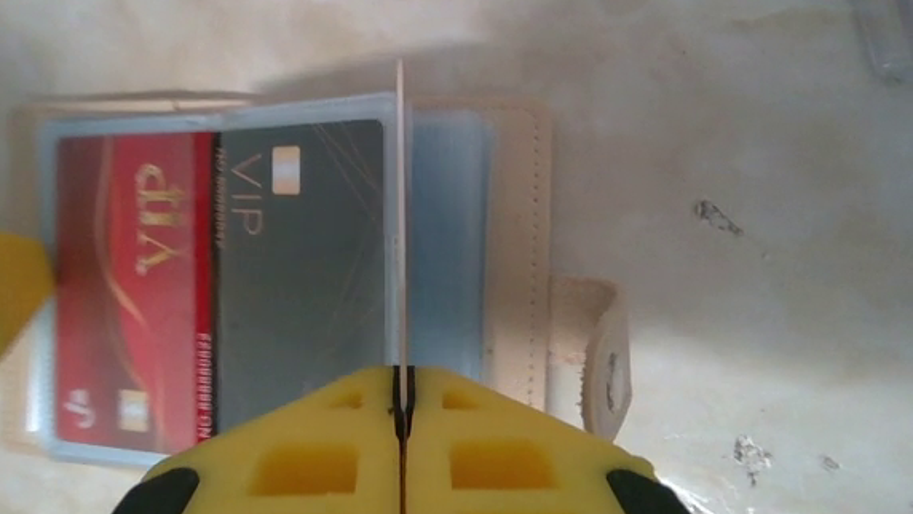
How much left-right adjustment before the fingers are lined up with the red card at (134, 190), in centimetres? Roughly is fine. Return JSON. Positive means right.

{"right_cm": -7}

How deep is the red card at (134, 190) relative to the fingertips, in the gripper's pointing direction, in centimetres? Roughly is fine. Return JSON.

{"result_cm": 8}

